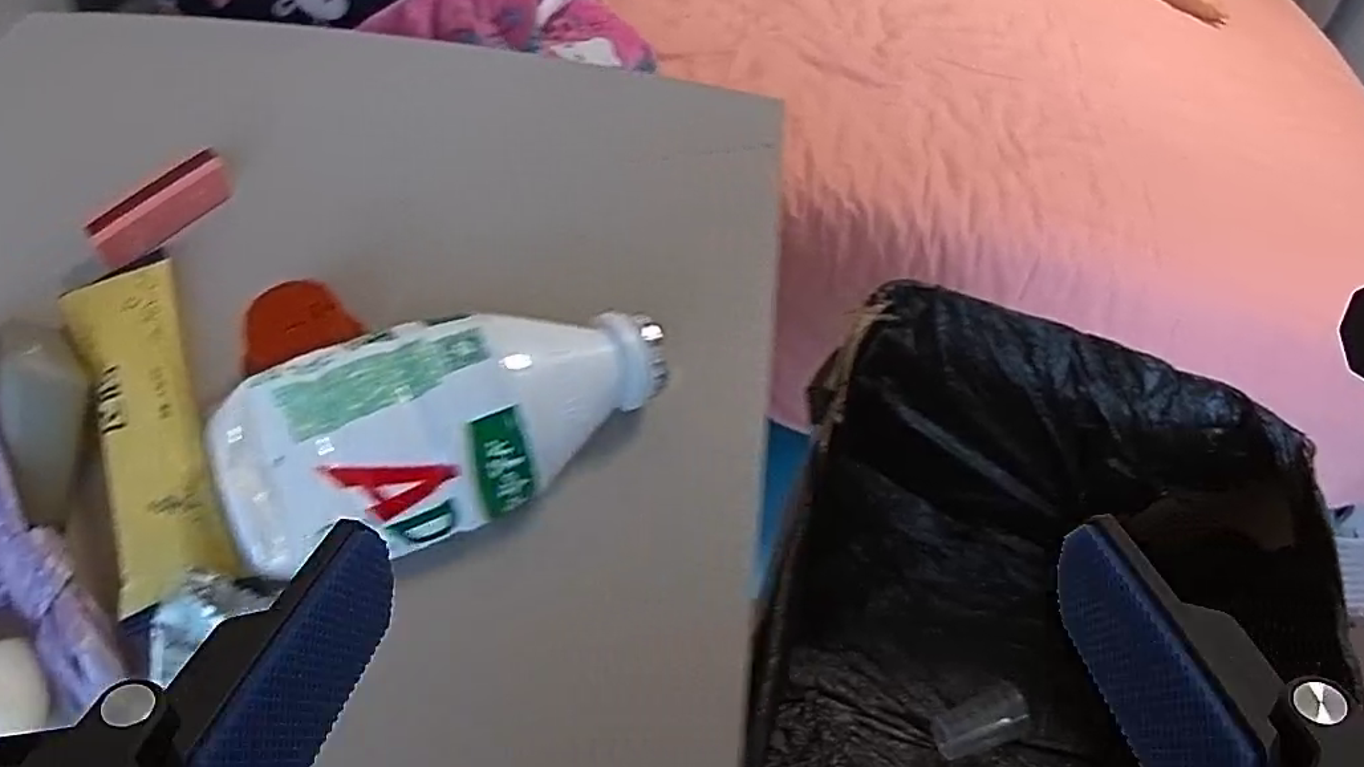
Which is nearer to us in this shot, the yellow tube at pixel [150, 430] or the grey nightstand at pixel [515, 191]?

yellow tube

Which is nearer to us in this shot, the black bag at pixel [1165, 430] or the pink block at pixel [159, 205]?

pink block

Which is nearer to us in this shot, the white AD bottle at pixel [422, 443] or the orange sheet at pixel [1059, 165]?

white AD bottle

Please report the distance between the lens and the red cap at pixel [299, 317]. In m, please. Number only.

0.230

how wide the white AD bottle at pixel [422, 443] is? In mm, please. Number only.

62

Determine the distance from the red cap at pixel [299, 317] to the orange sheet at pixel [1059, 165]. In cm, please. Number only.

90.0

